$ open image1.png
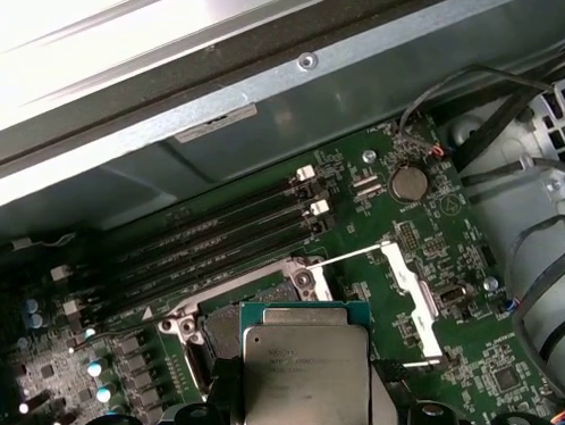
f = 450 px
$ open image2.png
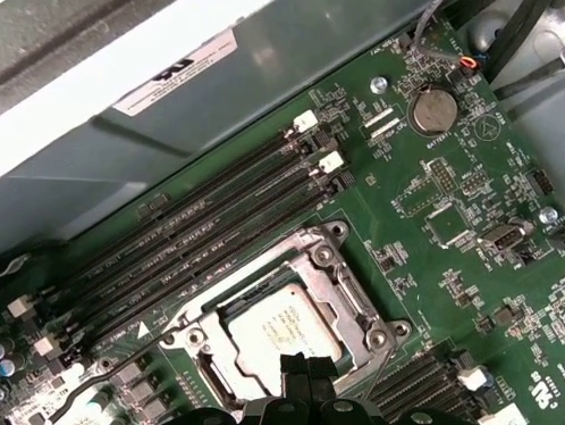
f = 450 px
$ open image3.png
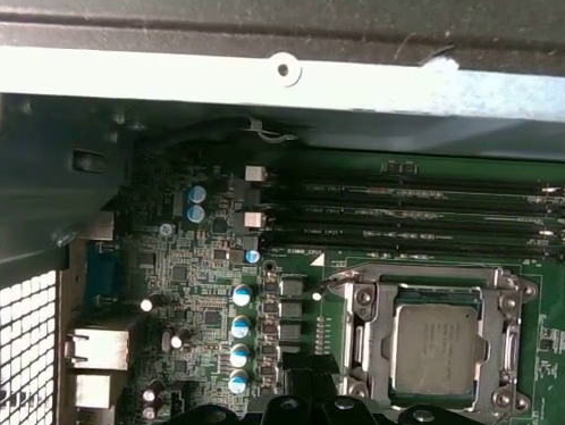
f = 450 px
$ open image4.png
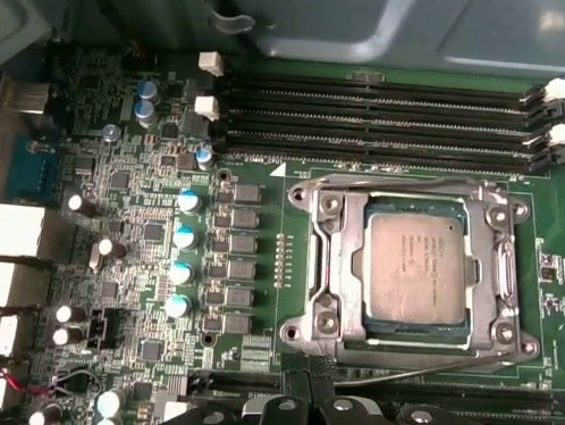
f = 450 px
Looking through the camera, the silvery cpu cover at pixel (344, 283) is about 18 cm away.
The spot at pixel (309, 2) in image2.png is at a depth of 11 cm.
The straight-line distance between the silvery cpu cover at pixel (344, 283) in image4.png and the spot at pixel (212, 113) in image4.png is 8 cm.
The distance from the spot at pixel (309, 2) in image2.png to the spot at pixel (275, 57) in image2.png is 3 cm.
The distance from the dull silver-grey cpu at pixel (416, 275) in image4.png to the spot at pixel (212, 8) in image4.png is 13 cm.
